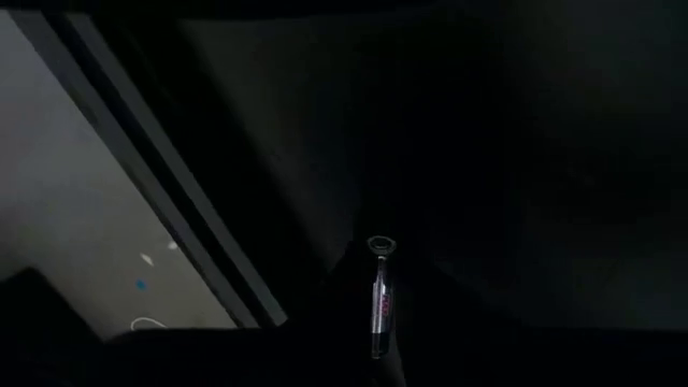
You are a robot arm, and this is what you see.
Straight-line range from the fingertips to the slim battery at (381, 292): 0.014 metres.
